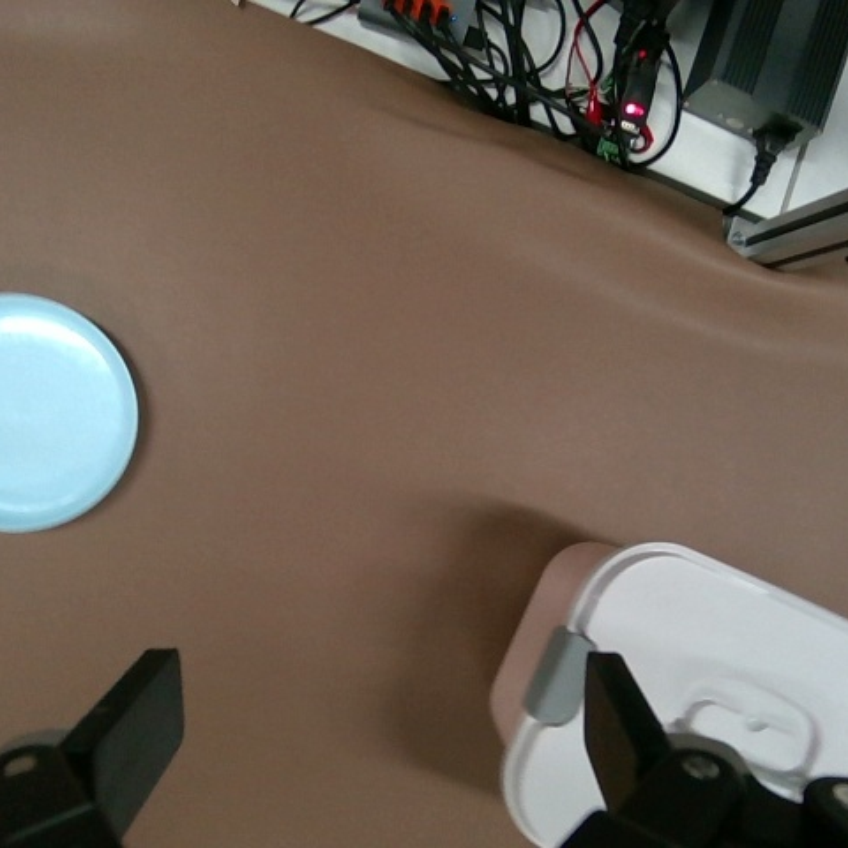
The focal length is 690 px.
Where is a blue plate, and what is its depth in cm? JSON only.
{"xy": [9, 401], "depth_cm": 54.4}
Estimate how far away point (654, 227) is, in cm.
63.9
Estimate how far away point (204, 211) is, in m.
0.571
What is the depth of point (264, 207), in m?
0.579
